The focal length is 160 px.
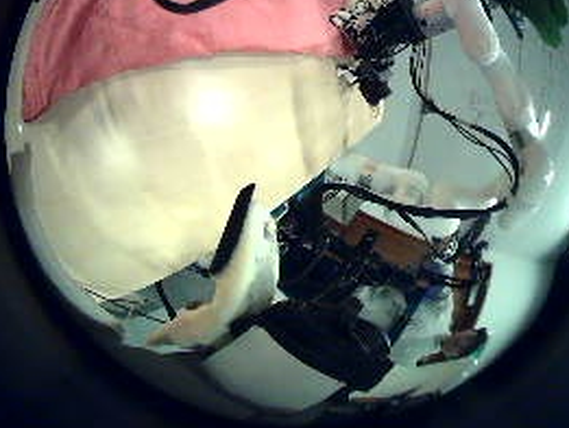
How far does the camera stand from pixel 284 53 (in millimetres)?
178

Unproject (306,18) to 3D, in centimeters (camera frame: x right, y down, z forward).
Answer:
(2.7, -30.4, 13.5)

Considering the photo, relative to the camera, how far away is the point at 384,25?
11.2 centimetres

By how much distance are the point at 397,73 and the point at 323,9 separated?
0.935 m

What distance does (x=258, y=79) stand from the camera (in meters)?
0.190

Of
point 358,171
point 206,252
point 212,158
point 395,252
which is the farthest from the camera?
point 395,252

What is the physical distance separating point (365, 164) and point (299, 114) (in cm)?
29.1

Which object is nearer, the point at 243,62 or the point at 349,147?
the point at 243,62

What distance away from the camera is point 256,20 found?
107 millimetres

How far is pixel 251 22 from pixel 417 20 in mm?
285

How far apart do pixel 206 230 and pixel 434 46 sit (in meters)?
1.306

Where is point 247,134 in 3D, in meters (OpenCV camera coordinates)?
(-0.063, -0.121, 0.244)

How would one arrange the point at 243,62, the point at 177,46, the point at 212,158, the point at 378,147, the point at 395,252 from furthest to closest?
the point at 395,252
the point at 378,147
the point at 212,158
the point at 243,62
the point at 177,46

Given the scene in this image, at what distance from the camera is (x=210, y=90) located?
166mm

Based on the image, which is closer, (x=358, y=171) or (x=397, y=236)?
(x=358, y=171)

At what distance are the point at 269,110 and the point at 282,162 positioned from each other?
118 millimetres

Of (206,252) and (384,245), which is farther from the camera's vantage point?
(384,245)

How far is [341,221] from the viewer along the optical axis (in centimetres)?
159.1

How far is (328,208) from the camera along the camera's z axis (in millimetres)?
1578

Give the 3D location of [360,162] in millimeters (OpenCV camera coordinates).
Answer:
(239, -143, 473)

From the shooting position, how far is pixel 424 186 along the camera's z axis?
1.177 ft

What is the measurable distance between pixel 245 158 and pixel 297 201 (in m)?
0.300

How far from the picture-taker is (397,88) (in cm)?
70.0
